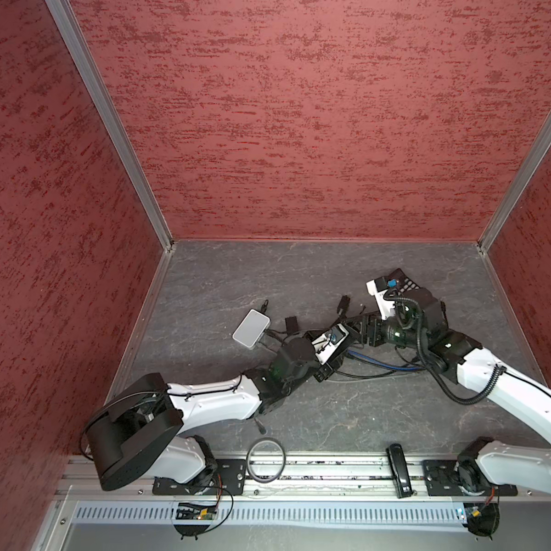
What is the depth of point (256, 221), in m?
1.20
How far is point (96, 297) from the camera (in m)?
0.87
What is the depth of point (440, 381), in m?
0.57
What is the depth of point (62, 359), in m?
0.75
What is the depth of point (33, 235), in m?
0.67
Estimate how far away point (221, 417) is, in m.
0.56
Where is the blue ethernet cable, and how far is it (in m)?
(361, 356), 0.947 m
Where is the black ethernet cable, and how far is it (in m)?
(270, 331), 0.980 m
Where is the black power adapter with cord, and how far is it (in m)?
(291, 323), 1.007 m
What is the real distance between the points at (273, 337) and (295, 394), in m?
0.17
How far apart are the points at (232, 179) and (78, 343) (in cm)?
62.0
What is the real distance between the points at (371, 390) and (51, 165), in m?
0.92
